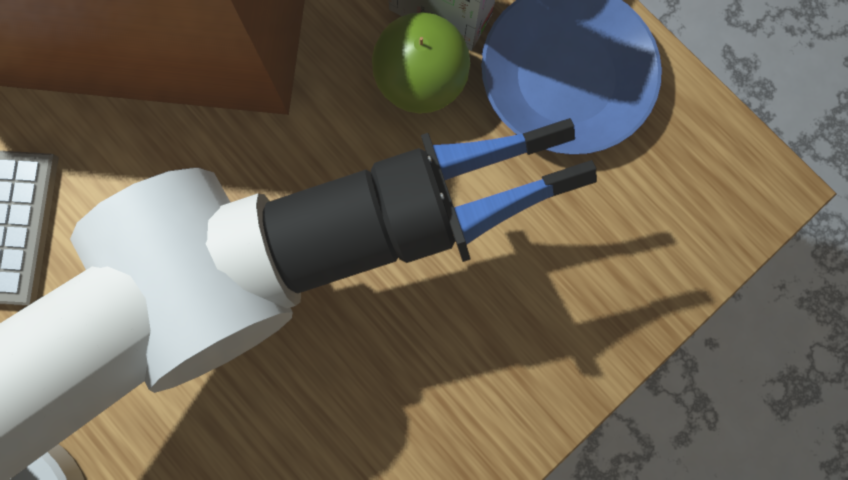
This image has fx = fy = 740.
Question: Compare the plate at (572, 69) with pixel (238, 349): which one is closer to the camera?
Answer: Pixel (238, 349)

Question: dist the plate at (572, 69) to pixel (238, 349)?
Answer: 374 millimetres

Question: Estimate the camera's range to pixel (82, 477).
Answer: 595 millimetres

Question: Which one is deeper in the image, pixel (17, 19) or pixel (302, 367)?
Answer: Pixel (302, 367)

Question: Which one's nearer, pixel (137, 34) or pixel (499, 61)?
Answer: Pixel (137, 34)

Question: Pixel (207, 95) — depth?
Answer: 626 millimetres

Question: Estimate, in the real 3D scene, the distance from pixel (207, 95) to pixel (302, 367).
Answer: 243 millimetres

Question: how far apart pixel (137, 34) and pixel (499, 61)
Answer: 298 millimetres

